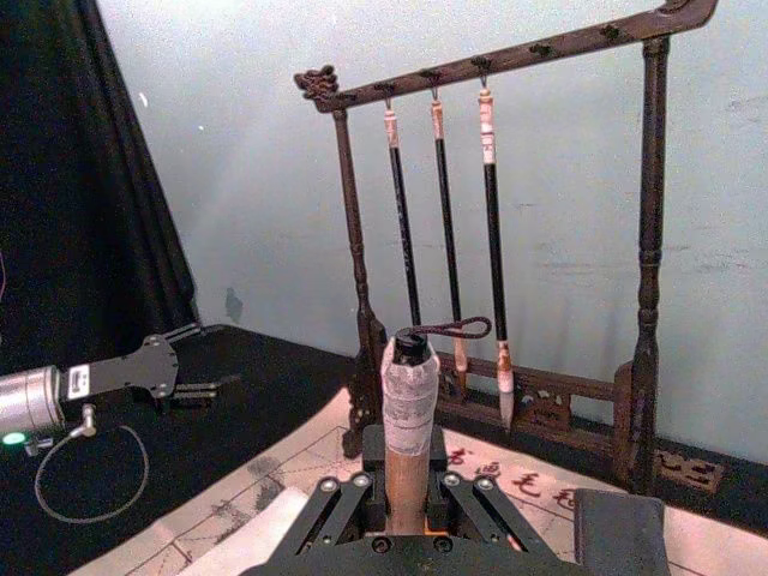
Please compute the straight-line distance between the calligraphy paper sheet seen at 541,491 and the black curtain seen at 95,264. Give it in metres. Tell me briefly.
approx 0.900 meters

